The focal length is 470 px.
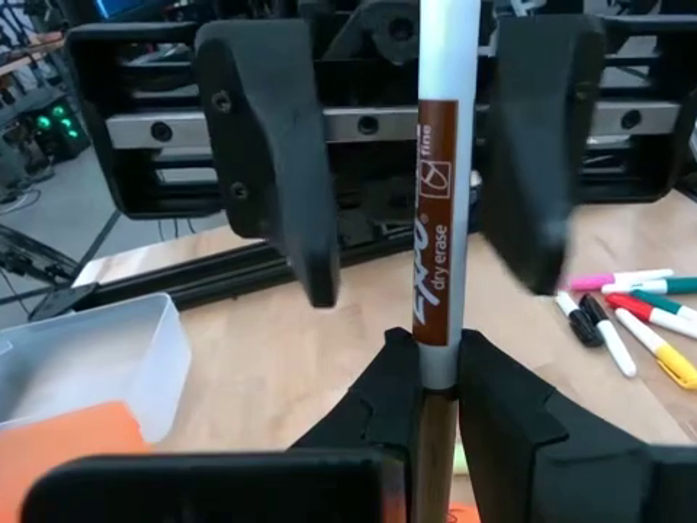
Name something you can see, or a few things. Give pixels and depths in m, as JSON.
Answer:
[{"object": "white dry-erase marker", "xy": [436, 218], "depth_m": 0.086}]

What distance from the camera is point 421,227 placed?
0.289 ft

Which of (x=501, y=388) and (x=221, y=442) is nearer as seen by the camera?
(x=501, y=388)

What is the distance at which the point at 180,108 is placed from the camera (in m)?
0.15

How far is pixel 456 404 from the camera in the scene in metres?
0.09

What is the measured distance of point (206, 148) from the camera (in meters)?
0.16

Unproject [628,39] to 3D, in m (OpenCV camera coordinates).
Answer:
(0.080, -0.063, 0.127)

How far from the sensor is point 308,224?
87 mm

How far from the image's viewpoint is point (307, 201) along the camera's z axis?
91 millimetres

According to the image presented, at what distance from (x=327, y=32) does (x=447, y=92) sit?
77 millimetres

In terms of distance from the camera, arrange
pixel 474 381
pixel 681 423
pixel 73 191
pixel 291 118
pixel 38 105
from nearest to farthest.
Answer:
pixel 474 381 < pixel 291 118 < pixel 681 423 < pixel 73 191 < pixel 38 105

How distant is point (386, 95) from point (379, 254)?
15.23 inches

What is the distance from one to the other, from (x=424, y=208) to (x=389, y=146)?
68mm

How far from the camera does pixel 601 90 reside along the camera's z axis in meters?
0.14

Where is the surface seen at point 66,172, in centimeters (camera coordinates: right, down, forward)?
(-239.4, -76.0, 419.0)

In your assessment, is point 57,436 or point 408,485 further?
point 57,436

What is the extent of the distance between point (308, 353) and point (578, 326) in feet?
0.77

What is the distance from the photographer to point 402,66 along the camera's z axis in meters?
0.14
